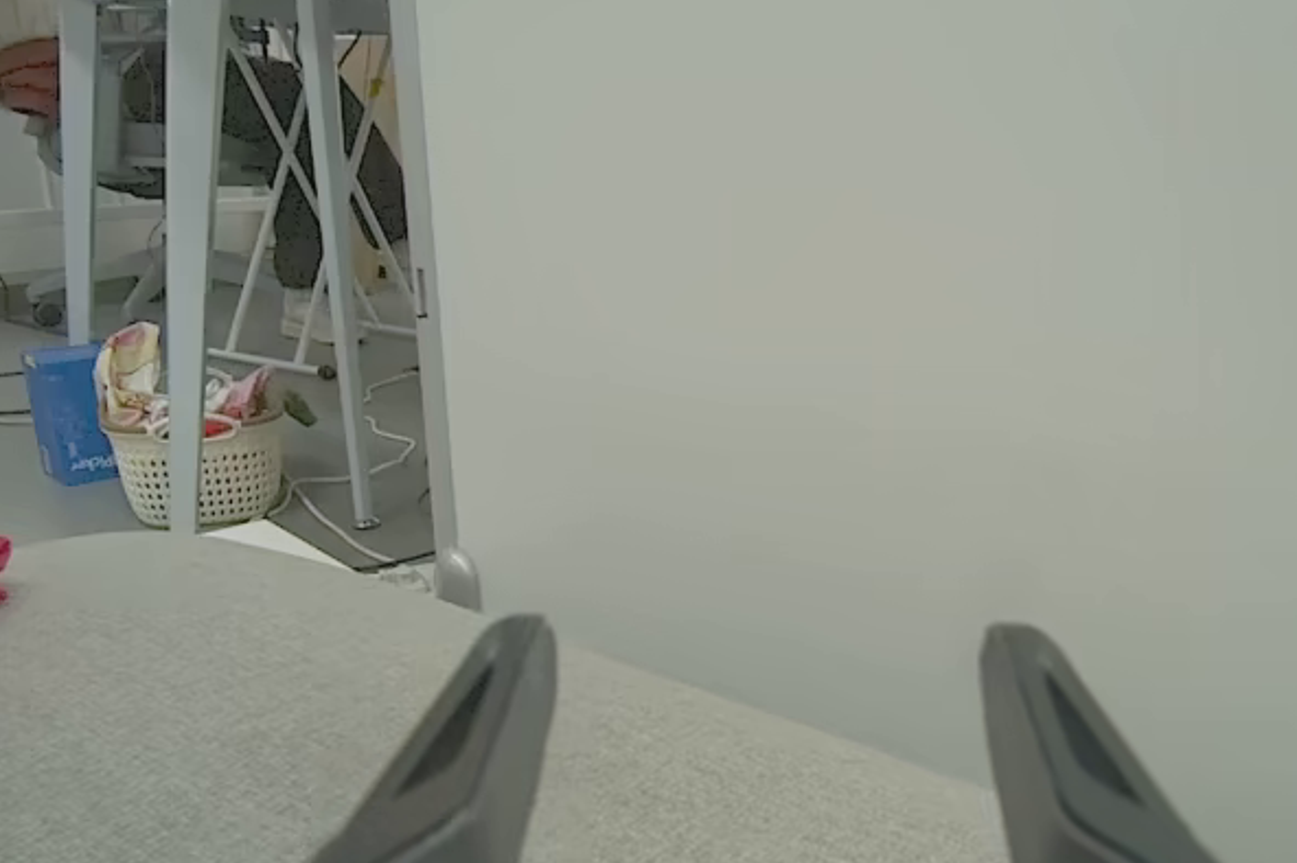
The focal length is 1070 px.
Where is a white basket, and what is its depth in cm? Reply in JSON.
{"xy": [239, 461], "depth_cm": 149.3}
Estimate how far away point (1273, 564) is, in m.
0.478
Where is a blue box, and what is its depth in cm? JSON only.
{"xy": [55, 366], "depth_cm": 159.1}
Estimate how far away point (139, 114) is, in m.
2.180
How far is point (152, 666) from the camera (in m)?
0.408
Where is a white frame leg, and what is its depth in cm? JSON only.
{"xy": [318, 49], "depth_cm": 135.2}
